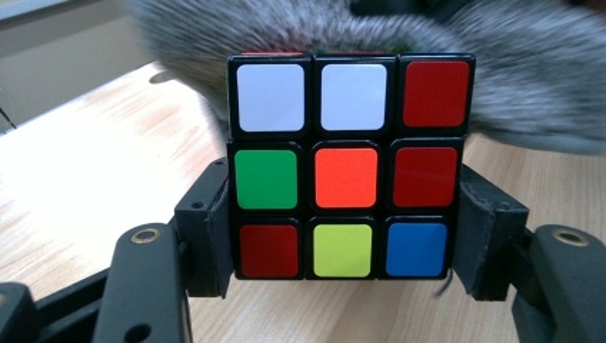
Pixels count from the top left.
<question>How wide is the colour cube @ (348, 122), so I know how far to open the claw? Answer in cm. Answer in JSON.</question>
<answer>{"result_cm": 6.0}</answer>
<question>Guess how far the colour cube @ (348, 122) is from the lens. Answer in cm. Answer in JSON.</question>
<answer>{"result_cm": 7.8}</answer>
